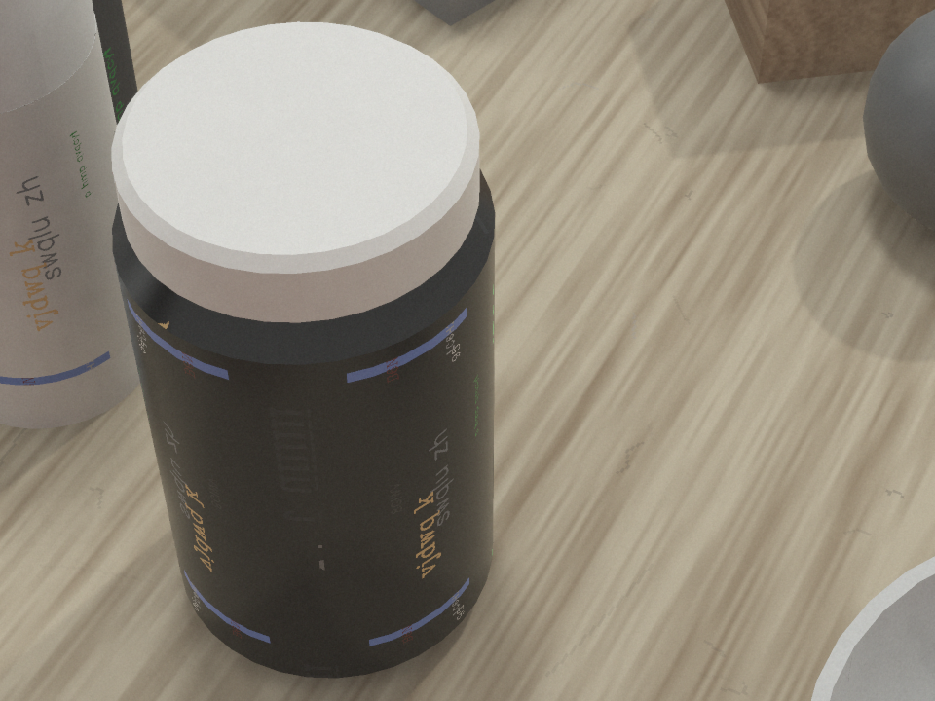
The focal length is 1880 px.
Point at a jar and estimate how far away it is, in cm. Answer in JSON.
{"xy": [315, 339], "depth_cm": 29.5}
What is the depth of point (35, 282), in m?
0.381
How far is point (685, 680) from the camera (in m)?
0.371
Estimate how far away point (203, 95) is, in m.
0.307
